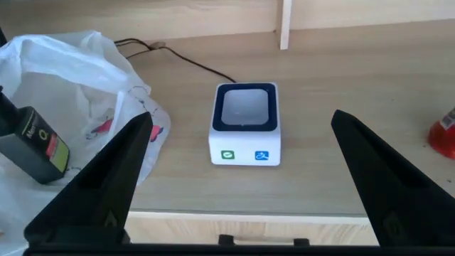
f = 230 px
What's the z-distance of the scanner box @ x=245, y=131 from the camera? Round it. That's 30cm.
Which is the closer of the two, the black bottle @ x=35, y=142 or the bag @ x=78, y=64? The black bottle, by the look of it.
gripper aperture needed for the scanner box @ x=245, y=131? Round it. Just about 9cm.
